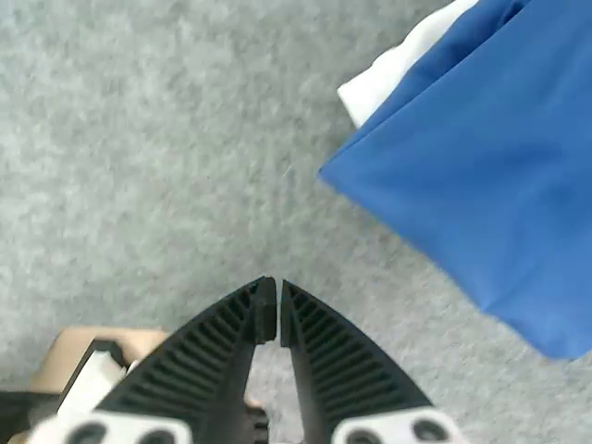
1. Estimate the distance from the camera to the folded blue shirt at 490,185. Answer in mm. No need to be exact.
approximately 176 millimetres
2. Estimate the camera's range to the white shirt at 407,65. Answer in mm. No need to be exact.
approximately 172 millimetres
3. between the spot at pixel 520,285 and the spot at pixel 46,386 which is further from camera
the spot at pixel 46,386
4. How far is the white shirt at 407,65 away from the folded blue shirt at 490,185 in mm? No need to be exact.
approximately 61 millimetres
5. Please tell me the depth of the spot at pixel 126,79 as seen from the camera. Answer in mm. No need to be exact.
approximately 191 millimetres
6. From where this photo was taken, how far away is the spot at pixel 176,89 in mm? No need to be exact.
approximately 193 millimetres
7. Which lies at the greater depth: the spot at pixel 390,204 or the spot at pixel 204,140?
the spot at pixel 204,140
